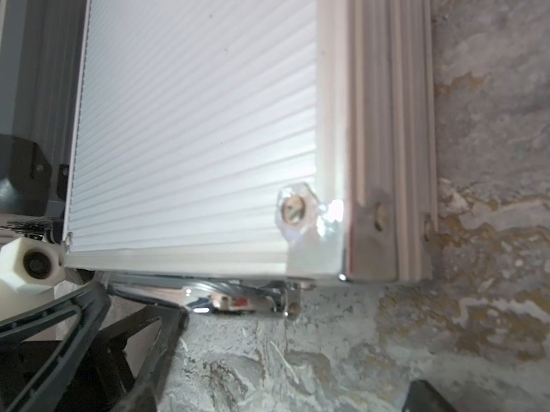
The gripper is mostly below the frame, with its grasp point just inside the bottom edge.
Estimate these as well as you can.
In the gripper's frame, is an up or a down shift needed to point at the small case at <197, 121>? Up
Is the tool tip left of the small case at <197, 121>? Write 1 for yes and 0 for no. 0
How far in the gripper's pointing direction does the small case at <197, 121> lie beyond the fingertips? About 4.5 cm
